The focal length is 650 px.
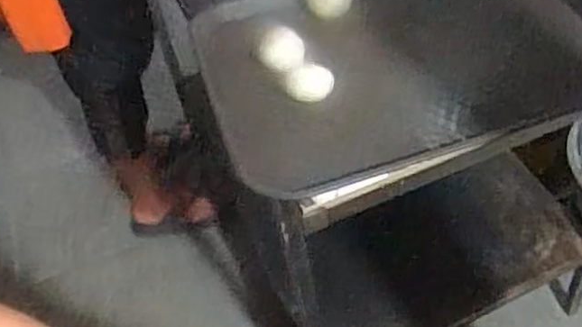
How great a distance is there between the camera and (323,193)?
593 millimetres

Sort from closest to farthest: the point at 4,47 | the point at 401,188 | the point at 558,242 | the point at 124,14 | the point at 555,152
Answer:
the point at 401,188 < the point at 558,242 < the point at 555,152 < the point at 124,14 < the point at 4,47

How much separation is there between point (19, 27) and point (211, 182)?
657 millimetres

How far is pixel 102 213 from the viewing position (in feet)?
6.256

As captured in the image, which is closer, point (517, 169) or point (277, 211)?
point (517, 169)

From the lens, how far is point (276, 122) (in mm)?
836

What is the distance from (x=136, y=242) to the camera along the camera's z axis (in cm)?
186.3

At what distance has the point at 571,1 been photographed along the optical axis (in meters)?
0.764

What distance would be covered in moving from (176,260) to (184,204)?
0.155 meters

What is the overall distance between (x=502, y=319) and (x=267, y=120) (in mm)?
874

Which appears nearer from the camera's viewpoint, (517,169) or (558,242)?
(558,242)

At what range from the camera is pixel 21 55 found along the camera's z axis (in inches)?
93.87

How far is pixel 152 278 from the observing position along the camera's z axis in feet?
5.989

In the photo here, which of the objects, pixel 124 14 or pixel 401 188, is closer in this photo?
pixel 401 188

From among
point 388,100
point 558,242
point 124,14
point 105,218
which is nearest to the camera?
point 388,100

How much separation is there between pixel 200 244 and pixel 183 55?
0.504 m

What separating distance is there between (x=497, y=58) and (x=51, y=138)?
1563mm

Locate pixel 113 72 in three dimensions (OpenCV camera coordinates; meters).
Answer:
(-0.442, -0.227, 1.706)

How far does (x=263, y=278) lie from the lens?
1694mm

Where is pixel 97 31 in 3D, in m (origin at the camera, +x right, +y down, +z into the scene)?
(-0.450, -0.311, 1.609)

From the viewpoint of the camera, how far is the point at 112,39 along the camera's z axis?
1620 mm

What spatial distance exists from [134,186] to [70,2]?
554 mm

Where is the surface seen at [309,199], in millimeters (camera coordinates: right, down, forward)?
(18, 33, 591)
